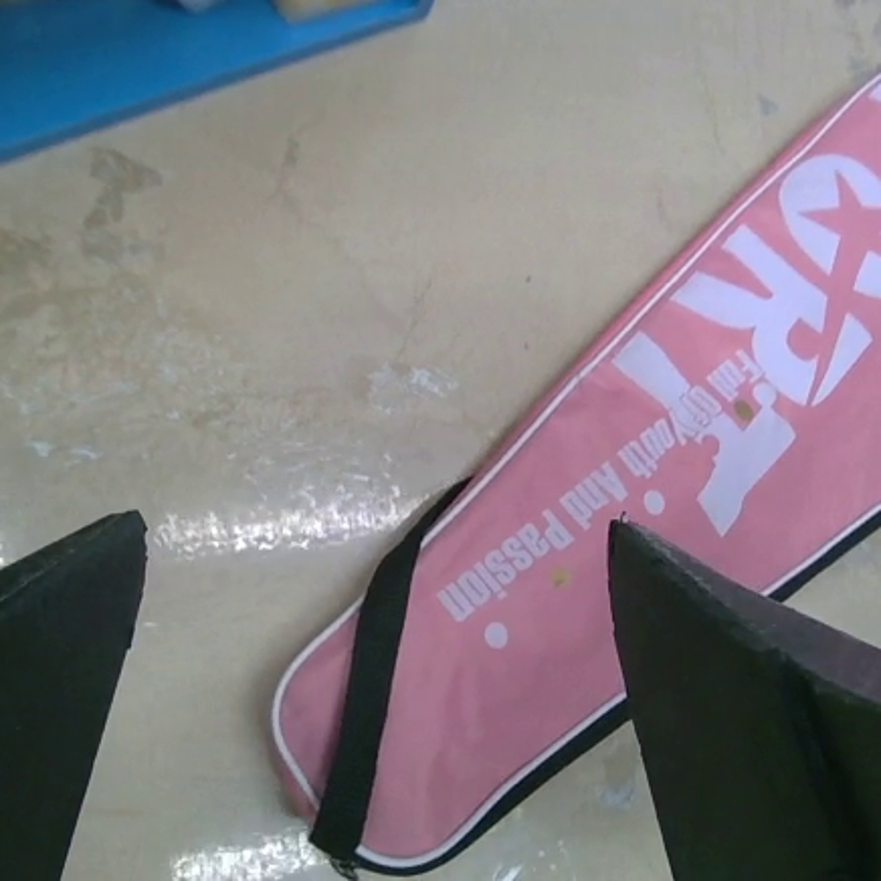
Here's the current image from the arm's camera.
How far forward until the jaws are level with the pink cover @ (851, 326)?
about 0.254 meters
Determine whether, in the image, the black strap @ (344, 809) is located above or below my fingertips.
below
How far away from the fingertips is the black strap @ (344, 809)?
about 0.192 meters
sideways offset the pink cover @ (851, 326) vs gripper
right by 0.263 meters
